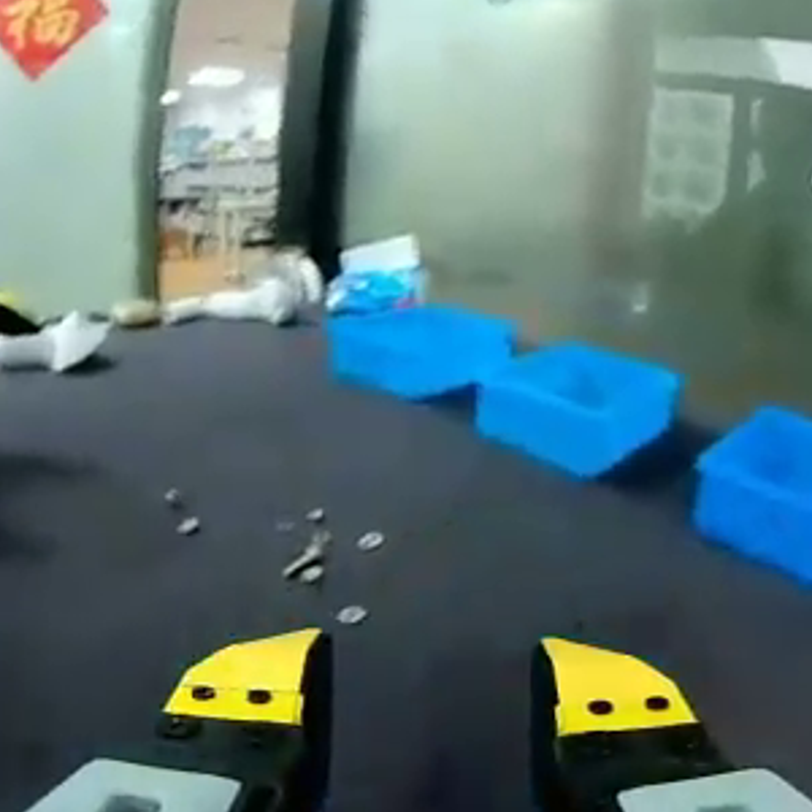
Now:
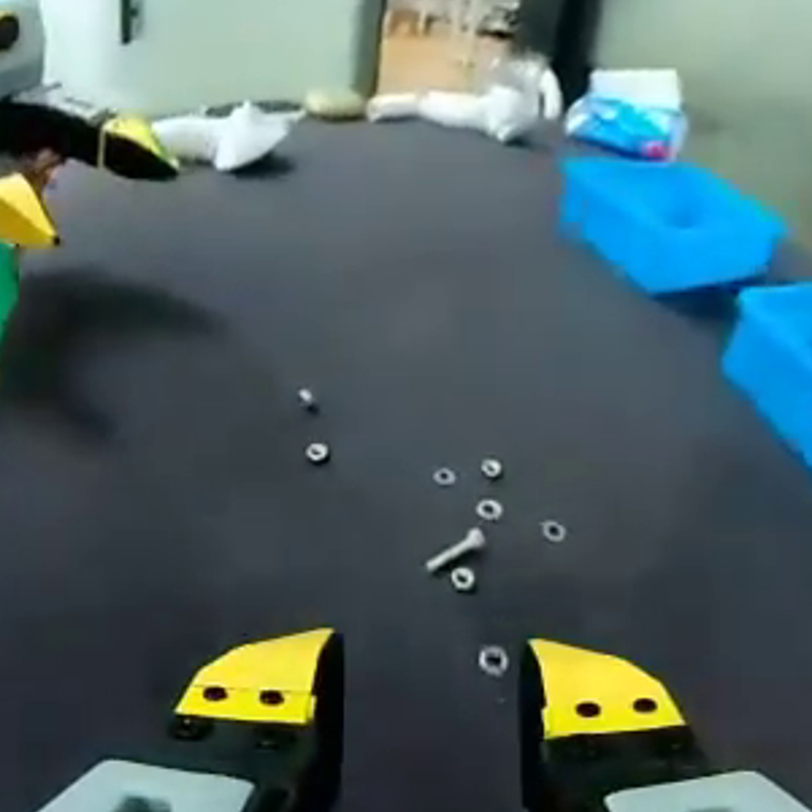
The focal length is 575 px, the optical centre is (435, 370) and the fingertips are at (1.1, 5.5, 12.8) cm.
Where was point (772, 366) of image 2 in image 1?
[518, 412]
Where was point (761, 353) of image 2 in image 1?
[506, 405]
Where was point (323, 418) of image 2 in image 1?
[187, 509]
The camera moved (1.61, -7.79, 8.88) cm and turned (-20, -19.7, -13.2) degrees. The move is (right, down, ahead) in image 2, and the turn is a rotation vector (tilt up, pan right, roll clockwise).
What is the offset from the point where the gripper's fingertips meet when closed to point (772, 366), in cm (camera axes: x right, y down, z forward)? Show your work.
Match in image 1: (518, 412)
Lens distortion: significant, but it mostly cancels in the depth
Without the rotation = (518, 412) rotated by (20, 19.7, 13.2) degrees = (758, 246)
Parallax in y = 246 - 366 = -120 px
Pixels from centre = 246 - 370 = -124 px
Depth = (focal length * move down - pixels from centre * move ahead) / parallax = (575 * (-7.79) - (-124) * 8.88) / (-120) = (-4479.25 - (-1101.12)) / (-120) = -3378.13 / (-120) = 28.2 cm
Right of the camera ≈ 18.9 cm
Down from the camera ≈ -0.2 cm
From the fingertips = (right, down, depth) - fingertips = (18.9, -0.2, 28.2) - (1.1, 5.5, 12.8) = (17.8, -5.7, 15.4) cm
Is that point where the fingertips would close? no
